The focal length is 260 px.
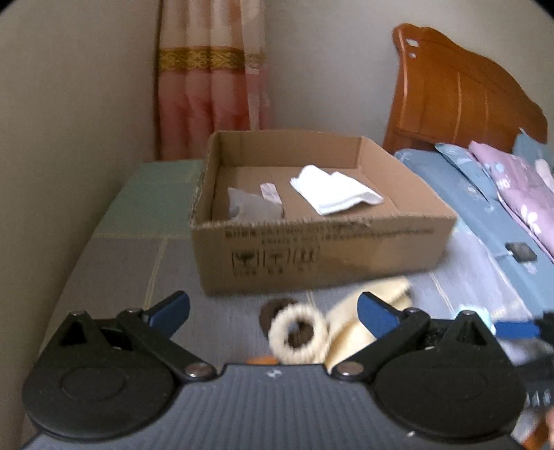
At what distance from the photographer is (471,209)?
0.656 m

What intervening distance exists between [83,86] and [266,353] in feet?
1.266

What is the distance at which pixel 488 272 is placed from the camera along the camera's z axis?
25.7 cm

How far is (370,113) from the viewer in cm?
108.9

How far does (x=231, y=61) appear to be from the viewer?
21.93 inches

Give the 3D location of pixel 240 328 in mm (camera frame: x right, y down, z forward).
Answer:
(-28, 77, 198)

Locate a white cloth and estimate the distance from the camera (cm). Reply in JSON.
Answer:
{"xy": [334, 193], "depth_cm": 31.2}

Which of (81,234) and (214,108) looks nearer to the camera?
(81,234)

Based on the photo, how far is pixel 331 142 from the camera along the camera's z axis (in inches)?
15.89

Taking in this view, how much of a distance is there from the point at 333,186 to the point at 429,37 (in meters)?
1.155

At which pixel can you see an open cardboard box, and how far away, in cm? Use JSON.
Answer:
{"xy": [321, 249], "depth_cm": 20.3}

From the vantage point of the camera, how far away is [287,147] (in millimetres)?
399

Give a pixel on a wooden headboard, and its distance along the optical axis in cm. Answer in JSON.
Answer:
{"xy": [456, 93], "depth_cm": 88.8}

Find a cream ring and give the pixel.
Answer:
(298, 334)

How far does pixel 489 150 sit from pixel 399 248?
1016 millimetres

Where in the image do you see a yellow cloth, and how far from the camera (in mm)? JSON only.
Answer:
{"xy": [350, 322], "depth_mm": 179}

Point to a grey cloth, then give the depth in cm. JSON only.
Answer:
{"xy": [249, 205], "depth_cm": 26.8}

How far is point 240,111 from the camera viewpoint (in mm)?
655

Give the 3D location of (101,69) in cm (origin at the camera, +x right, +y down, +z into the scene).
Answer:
(-26.4, -25.0, 26.7)

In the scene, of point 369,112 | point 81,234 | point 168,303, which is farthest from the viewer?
point 369,112

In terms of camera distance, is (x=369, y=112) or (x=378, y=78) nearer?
(x=378, y=78)

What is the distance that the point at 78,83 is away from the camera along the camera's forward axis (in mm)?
219

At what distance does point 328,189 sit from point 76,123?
34.5cm
